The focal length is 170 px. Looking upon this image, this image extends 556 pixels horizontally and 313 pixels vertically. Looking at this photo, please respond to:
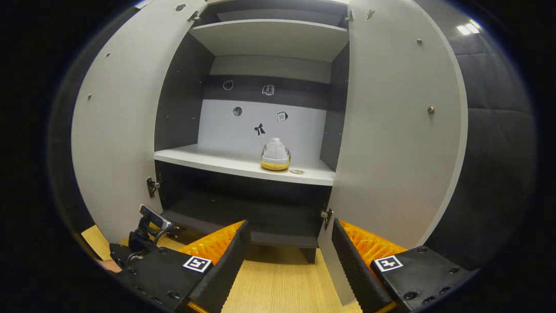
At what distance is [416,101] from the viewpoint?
0.356 feet

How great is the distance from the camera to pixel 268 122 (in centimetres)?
57.7

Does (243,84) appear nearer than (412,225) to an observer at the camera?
No

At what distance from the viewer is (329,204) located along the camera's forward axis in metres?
0.325

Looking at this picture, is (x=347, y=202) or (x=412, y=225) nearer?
(x=412, y=225)

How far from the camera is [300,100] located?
55.3cm

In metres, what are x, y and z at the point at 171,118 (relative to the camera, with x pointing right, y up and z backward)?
(-0.328, 0.130, -0.410)

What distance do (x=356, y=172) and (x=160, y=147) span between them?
1.612 ft

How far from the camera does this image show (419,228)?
0.087 metres

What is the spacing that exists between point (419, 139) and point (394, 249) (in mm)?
110

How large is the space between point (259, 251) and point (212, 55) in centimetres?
83.5

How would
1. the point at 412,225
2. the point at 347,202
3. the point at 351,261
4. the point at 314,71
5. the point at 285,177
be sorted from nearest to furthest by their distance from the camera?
the point at 351,261, the point at 412,225, the point at 347,202, the point at 285,177, the point at 314,71

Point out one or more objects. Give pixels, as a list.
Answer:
- black padded wall [490,145]

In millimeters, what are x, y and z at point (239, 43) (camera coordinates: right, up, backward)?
(-149, 450, -433)

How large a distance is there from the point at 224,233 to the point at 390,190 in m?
0.173

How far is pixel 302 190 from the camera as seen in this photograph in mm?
595

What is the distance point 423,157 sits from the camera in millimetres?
101

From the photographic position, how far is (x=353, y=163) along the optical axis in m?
0.251
